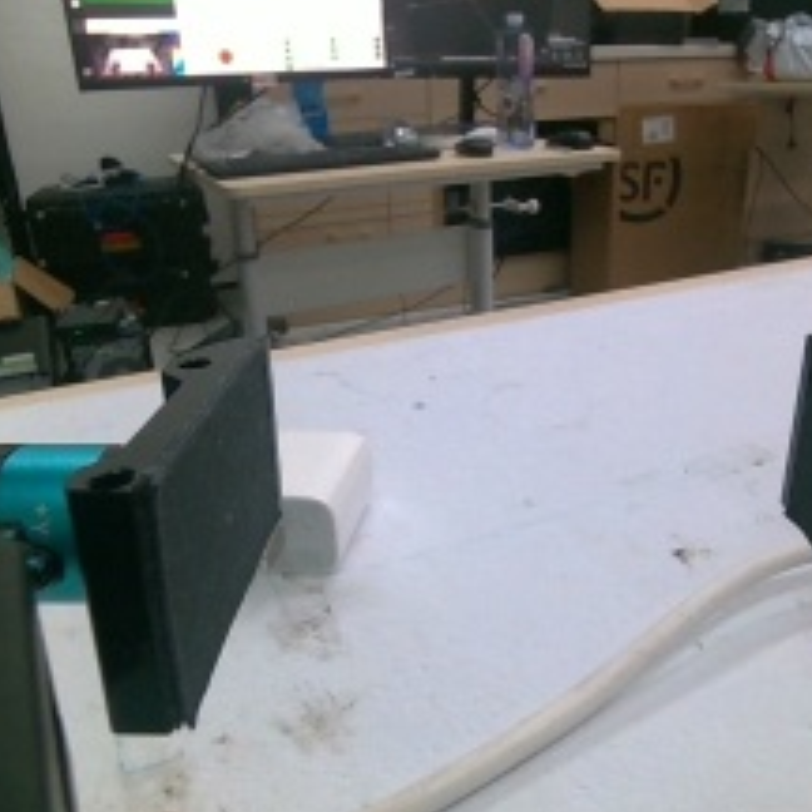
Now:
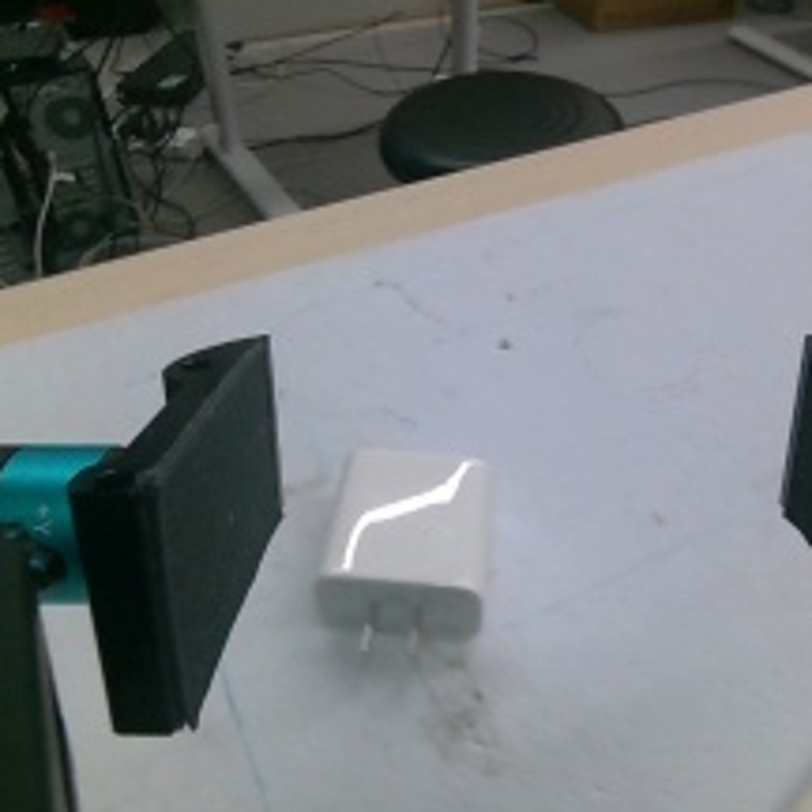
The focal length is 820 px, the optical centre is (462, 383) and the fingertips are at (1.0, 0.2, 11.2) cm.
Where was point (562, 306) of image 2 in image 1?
[476, 382]
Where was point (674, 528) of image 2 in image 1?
[541, 508]
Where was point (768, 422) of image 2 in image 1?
[646, 445]
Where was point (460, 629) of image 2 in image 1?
[319, 558]
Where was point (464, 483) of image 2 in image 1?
[343, 450]
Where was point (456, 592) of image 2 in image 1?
[314, 506]
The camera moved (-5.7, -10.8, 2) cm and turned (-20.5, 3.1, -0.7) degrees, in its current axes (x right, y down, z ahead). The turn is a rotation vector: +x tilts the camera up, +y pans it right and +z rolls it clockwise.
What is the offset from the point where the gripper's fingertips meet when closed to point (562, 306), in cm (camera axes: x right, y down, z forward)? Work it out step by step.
In image 1: (476, 382)
Lens distortion: small
With the camera's turn undone = (476, 382) rotated by (20.5, -3.1, 0.7) degrees = (432, 75)
Parallax in y = 75 − 306 = -231 px
Pixels from centre = 75 − 383 = -308 px
Depth = (focal length × move down − pixels from centre × move ahead) ÷ parallax = (820 × (-10.8) − (-308) × 2) ÷ (-231) = (-8856 − (-616)) ÷ (-231) = -8240 ÷ (-231) = 35.7 cm
Right of the camera = (x − centre x) × depth ÷ focal length = (562 − 462) × 35.7 ÷ 820 = 4.4 cm
Down from the camera = (y − centre y) × depth ÷ focal length = (306 − 383) × 35.7 ÷ 820 = -3.4 cm
From the fingertips = (right, down, depth) − fingertips = (4.4, -3.4, 35.7) − (1.0, 0.2, 11.2) = (3.4, -3.6, 24.5) cm
Is that point where the fingertips would close? no
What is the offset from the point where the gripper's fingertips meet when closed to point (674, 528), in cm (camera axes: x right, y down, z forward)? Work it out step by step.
In image 1: (541, 508)
Lens distortion: small
With the camera's turn undone = (541, 508) rotated by (20.5, -3.1, 0.7) degrees = (497, 212)
Parallax in y = 212 − 528 = -316 px
Pixels from centre = 212 − 383 = -171 px
Depth = (focal length × move down − pixels from centre × move ahead) ÷ parallax = (820 × (-10.8) − (-171) × 2) ÷ (-316) = (-8856 − (-342)) ÷ (-316) = -8514 ÷ (-316) = 26.9 cm
Right of the camera = (x − centre x) × depth ÷ focal length = (674 − 462) × 26.9 ÷ 820 = 7.0 cm
Down from the camera = (y − centre y) × depth ÷ focal length = (528 − 383) × 26.9 ÷ 820 = 4.8 cm
From the fingertips = (right, down, depth) − fingertips = (7.0, 4.8, 26.9) − (1.0, 0.2, 11.2) = (6.0, 4.6, 15.7) cm
Is that point where the fingertips would close? no
